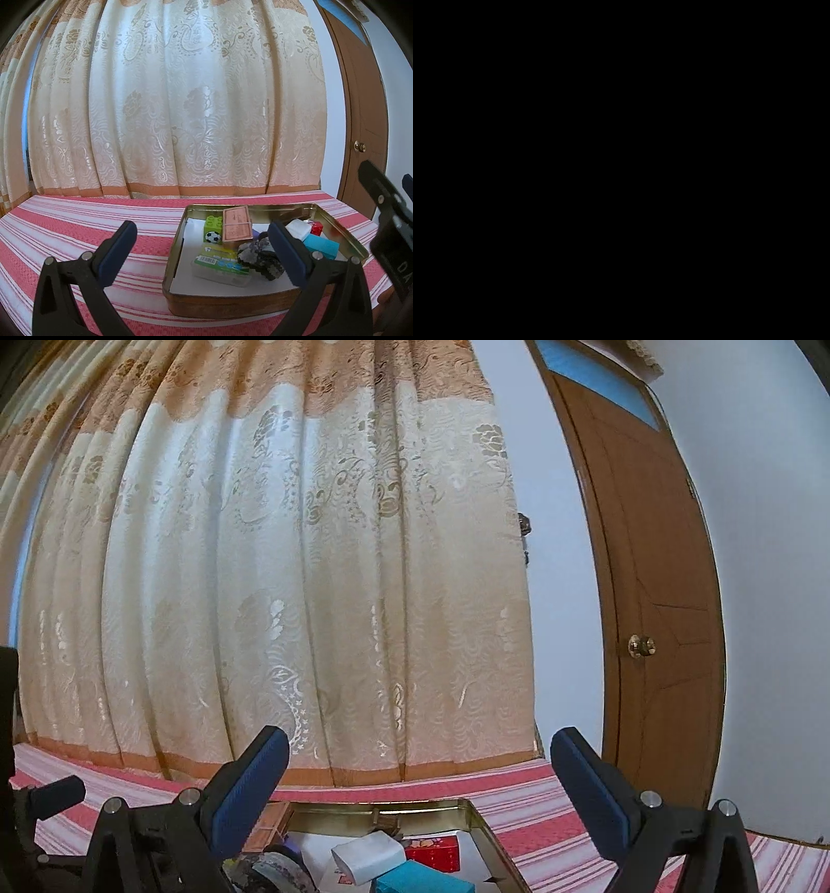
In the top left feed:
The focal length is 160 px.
1. Estimate depth: the red die-like box located at <317, 229>. Give it in inches. Roughly is fine.
9 inches.
2. How far off is the green label located at <222, 268> from whoever took this picture, in inches? Roughly is fine.
7 inches.
3. From this vantage point, how far off is the white block located at <298, 229>, in inches? Roughly is fine.
8 inches.
